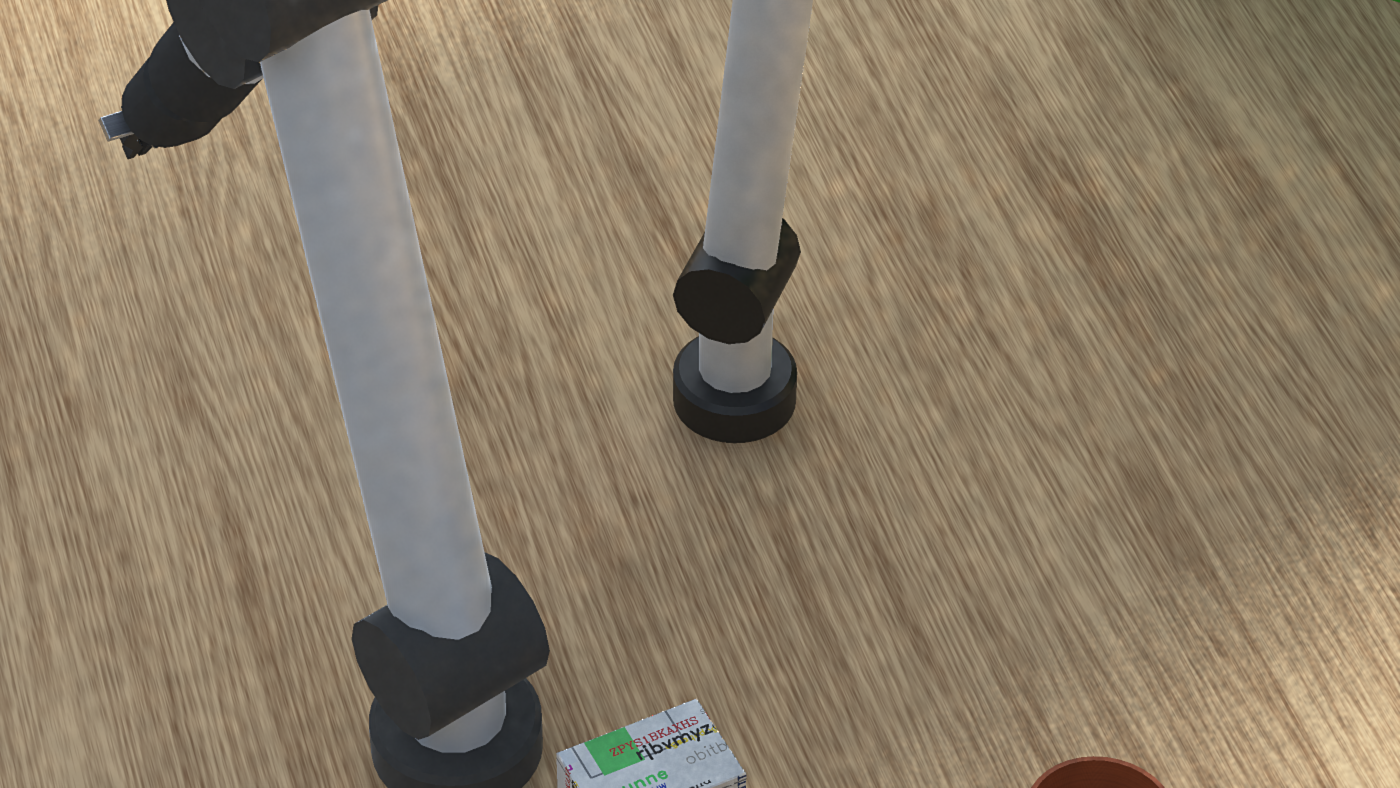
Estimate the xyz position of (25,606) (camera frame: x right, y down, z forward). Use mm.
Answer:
(-440, 139, 2250)

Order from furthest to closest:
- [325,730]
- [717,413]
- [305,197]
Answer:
[717,413] → [325,730] → [305,197]

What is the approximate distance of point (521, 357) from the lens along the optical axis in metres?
2.417

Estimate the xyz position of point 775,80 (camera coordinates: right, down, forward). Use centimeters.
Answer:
(4.7, -19.5, 214.2)

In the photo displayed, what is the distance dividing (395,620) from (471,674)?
0.183ft

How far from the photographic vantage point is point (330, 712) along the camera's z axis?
2.189 m

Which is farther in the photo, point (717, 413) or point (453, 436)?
point (717, 413)

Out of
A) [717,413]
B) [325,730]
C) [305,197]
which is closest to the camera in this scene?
[305,197]

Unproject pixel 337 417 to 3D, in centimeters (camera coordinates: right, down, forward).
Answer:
(-24.9, 1.6, 237.4)

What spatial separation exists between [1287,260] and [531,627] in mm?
709

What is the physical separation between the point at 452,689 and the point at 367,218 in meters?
0.322

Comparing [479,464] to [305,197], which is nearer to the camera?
[305,197]

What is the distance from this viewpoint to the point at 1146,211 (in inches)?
99.57

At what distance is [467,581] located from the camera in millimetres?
2042

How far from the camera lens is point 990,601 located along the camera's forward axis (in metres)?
2.260

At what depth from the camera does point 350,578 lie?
7.446 ft

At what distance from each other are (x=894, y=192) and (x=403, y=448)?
67.2 centimetres

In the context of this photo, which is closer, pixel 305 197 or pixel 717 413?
pixel 305 197

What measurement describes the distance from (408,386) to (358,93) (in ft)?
0.622

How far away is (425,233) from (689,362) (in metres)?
0.257

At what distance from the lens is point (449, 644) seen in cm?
205.5

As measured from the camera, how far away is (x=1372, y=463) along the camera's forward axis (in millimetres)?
2351

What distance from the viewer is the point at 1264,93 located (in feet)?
8.610
